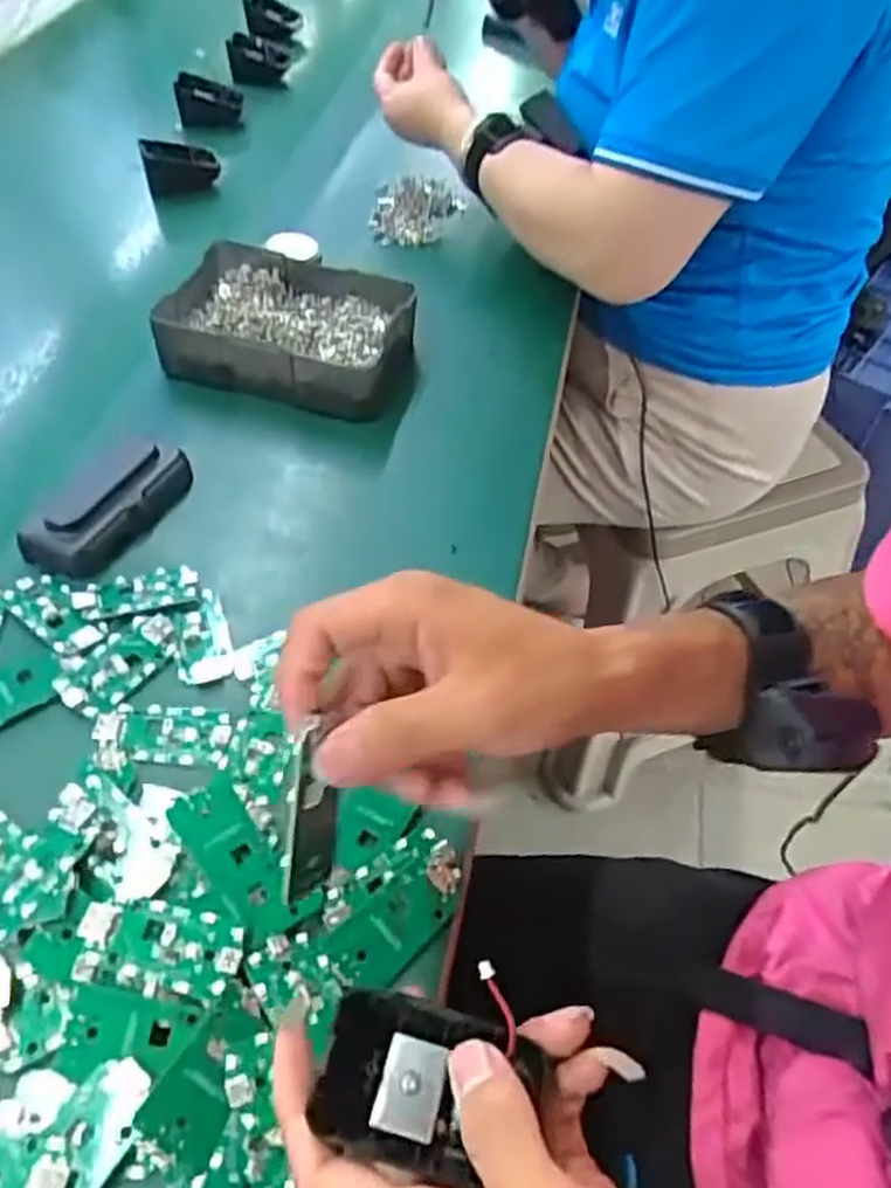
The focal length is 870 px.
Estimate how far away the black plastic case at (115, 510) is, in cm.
50.6
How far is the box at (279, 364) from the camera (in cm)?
62.3
